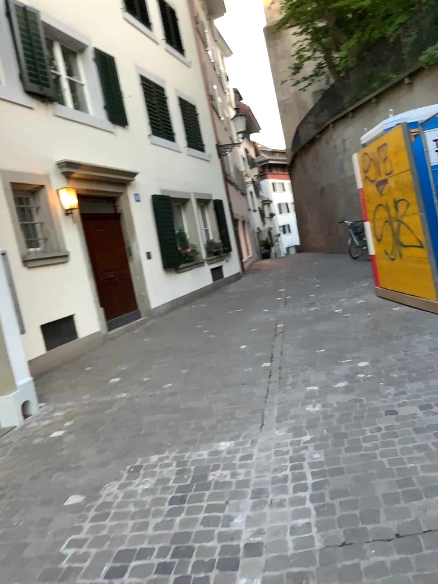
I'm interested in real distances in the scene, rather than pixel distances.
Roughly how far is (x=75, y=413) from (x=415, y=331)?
3.38m

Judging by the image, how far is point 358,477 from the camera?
2477 millimetres

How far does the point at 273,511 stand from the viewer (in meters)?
2.36

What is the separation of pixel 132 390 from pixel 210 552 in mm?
2780

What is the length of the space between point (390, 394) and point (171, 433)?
1.59m

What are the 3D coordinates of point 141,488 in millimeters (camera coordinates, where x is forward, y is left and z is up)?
(2838, 444, -1177)

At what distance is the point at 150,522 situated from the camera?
247cm

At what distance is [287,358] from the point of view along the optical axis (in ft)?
16.4

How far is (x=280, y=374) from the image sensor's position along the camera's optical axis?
452cm

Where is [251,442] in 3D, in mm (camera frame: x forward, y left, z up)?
(3170, -214, -1019)

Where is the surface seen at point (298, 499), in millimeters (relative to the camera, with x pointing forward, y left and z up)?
(2410, -399, -1056)

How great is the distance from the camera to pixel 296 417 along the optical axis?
3.42 meters

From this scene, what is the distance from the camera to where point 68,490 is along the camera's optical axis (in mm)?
2973

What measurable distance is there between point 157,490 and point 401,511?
133cm

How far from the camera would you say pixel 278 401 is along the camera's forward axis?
3818 millimetres

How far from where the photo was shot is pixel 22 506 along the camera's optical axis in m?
2.88
